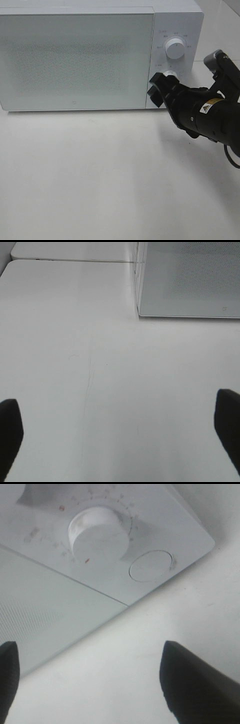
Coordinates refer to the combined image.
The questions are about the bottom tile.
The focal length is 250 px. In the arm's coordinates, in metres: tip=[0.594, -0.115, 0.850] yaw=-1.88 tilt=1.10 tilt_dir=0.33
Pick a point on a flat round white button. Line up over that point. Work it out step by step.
Flat round white button: at (150, 565)
Spot straight below the gripper: (197, 677)
Offset right in the picture ≈ -0.005 m
Offset up in the picture ≈ 0.084 m
Picture right, in the arm's axes = (cos(yaw), sin(yaw)) = (cos(-1.88), sin(-1.88)) = (-0.304, -0.953)
Picture up, in the arm's axes = (-sin(yaw), cos(yaw)) = (0.953, -0.304)
Move = offset right · picture right + offset up · picture up = -0.005 · (-0.304, -0.953) + 0.084 · (0.953, -0.304) = (0.082, -0.021) m
Goal = tip + move = (0.594, -0.115) + (0.082, -0.021) = (0.676, -0.136) m
Distance to move = √(0.082² + (-0.021)²) = 0.085 m
Lined up already (within 0.02 m)? 0.085 ≥ 0.02, so no
